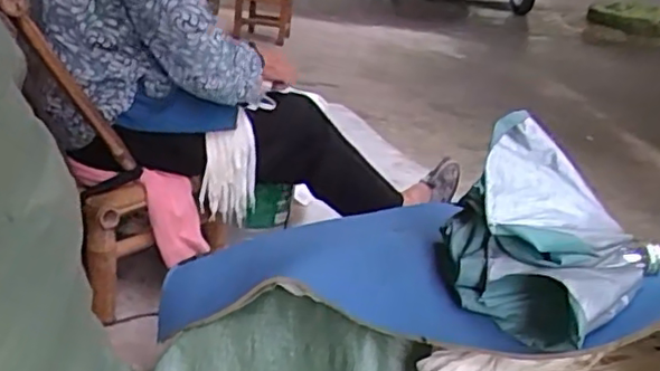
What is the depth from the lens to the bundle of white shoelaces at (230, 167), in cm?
129.5
